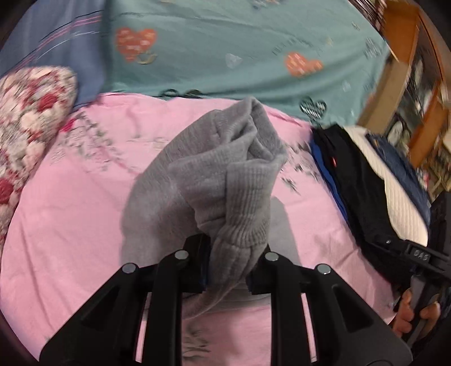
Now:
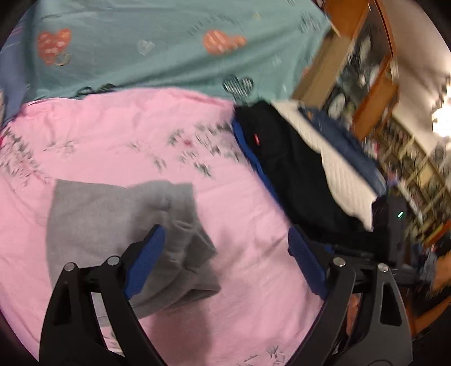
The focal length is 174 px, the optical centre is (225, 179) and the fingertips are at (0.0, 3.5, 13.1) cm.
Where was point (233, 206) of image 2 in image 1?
[313, 220]
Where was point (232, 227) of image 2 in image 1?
[312, 239]
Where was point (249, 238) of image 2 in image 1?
[325, 250]
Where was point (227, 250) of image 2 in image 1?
[308, 258]
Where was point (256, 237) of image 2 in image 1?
[331, 249]
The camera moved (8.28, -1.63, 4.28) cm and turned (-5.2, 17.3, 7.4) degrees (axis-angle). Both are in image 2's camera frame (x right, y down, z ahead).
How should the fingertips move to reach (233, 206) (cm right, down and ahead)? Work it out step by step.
Same point in image 1: (313, 220)
Lens distortion: too large to triangulate
Depth ≈ 39.7 cm
Right of the camera = (x - centre x) · depth / focal length = (233 - 225) · 39.7 / 174 = 1.8 cm
Down from the camera = (y - centre y) · depth / focal length = (206 - 179) · 39.7 / 174 = 6.2 cm
Offset = (right, down, depth) - fingertips = (1.8, 6.2, 39.7) - (0.0, 3.5, 13.1) = (1.8, 2.7, 26.6) cm
Between the fingers? no
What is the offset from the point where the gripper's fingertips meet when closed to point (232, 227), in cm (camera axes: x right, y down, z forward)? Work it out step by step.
Same point in image 1: (312, 239)
Lens distortion: too large to triangulate
Depth ≈ 36.2 cm
Right of the camera ≈ 1.5 cm
Down from the camera ≈ 10.2 cm
Offset = (right, down, depth) - fingertips = (1.5, 10.2, 36.2) - (0.0, 3.5, 13.1) = (1.5, 6.7, 23.1) cm
Between the fingers? no
